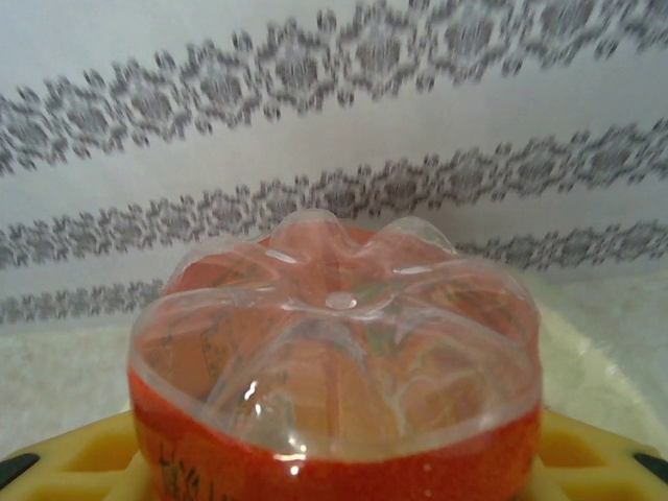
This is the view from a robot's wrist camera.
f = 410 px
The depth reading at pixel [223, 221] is 433 millimeters.
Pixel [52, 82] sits 306 millimeters from the camera.
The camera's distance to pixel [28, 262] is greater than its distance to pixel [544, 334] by 304 millimeters.
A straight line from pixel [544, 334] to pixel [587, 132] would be 213 millimeters long.
